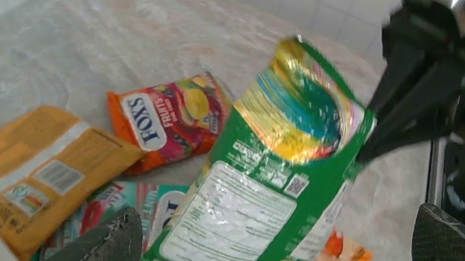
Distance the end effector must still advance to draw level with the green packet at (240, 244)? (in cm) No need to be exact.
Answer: 8cm
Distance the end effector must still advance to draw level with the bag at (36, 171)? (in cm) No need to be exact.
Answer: 24cm
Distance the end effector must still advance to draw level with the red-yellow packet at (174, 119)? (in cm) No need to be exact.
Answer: 36cm
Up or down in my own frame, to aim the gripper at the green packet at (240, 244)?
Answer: down
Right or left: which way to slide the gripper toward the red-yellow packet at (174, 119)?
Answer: left
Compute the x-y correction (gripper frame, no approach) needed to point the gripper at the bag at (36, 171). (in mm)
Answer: left by 254mm / down by 179mm
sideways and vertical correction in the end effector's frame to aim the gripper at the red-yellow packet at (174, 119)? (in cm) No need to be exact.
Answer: left by 13cm / down by 18cm
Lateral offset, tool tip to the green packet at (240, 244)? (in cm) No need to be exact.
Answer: left by 2cm
